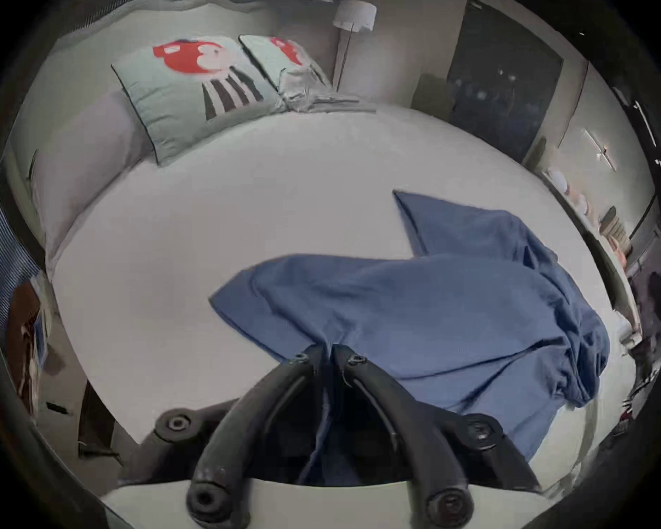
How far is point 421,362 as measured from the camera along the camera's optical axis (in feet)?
0.452

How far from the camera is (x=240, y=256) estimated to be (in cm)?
17.6

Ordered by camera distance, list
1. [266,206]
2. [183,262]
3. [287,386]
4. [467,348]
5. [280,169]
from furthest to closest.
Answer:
[280,169] > [266,206] > [183,262] > [467,348] > [287,386]

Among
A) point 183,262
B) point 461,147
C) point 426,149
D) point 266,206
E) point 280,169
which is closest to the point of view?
point 183,262

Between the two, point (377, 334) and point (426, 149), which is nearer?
point (377, 334)

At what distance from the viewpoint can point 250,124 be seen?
1.292ft

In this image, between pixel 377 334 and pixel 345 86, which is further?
pixel 345 86

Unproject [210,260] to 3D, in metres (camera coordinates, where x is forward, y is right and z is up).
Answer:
(0.171, -0.115, 0.003)

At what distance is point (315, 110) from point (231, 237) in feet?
1.754

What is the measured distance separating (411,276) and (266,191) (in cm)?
19.5

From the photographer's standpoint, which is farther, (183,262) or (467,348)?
(183,262)

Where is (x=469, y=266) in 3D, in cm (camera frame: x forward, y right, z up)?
(19.1, 15.5, -0.3)

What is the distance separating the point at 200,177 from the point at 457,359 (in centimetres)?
39.1

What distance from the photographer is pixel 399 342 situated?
146 millimetres

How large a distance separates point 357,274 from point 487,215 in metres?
0.264

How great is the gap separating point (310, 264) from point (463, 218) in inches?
9.18

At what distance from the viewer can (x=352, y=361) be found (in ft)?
0.290

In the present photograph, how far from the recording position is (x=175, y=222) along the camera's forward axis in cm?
19.3

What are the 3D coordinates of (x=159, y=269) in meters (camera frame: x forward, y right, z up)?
(0.157, -0.175, -0.006)

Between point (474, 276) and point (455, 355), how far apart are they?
0.094 meters

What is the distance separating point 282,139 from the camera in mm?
340

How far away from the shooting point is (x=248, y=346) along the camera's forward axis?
135 mm

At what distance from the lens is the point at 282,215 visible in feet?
0.697
